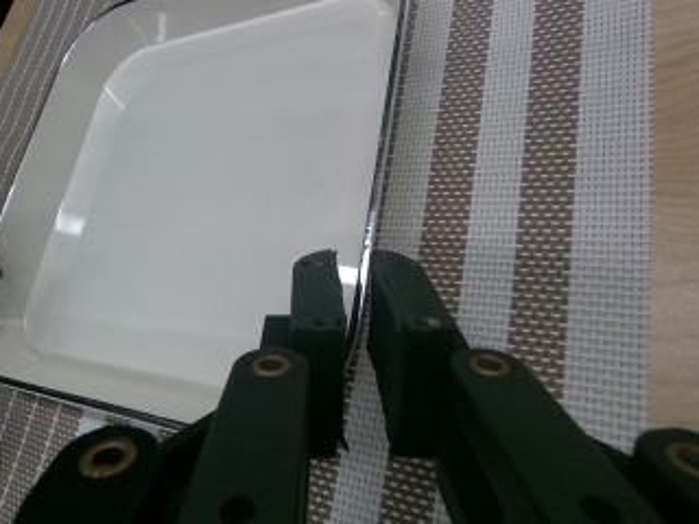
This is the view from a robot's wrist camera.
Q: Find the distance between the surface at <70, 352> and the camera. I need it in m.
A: roughly 0.162 meters
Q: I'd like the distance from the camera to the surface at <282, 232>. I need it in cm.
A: roughly 13.1 centimeters
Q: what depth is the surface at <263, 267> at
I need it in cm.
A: roughly 13.0 centimeters
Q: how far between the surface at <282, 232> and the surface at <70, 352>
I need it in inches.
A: roughly 3.8 inches
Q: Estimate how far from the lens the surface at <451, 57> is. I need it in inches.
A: roughly 5.4 inches
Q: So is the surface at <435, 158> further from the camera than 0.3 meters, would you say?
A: no
